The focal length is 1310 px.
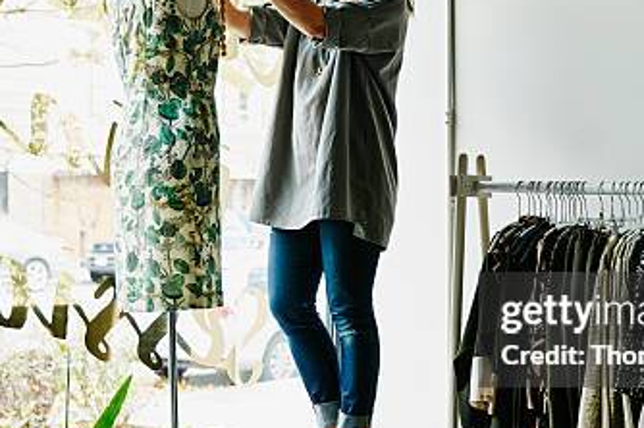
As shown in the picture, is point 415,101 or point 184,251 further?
point 415,101

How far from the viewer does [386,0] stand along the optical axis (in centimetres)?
296

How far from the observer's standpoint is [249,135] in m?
3.53

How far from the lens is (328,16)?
2.87 m

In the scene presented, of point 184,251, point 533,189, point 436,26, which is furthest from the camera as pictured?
point 436,26

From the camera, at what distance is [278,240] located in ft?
10.1

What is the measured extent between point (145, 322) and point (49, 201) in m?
0.40

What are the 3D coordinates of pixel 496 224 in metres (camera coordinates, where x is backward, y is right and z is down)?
(-3.52, 0.47, 0.03)

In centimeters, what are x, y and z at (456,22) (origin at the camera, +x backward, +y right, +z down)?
(-361, 37, -53)

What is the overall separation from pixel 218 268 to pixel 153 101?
1.22ft

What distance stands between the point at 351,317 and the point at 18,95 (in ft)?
2.91

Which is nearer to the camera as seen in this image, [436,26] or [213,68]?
[213,68]

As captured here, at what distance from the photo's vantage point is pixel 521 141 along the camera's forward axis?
3476mm

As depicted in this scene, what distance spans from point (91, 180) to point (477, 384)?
3.25 feet

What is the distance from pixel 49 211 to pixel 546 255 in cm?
111

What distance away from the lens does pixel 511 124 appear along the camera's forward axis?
11.5ft

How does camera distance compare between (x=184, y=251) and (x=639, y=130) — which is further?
(x=639, y=130)

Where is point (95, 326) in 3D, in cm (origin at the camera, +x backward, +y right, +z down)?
(-299, -51, 26)

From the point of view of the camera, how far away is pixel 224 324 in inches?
134

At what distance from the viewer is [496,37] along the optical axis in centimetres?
353

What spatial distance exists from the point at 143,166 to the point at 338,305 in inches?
25.7

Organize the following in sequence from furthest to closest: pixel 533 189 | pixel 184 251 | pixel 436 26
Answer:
pixel 436 26
pixel 533 189
pixel 184 251

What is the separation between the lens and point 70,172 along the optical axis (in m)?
2.96
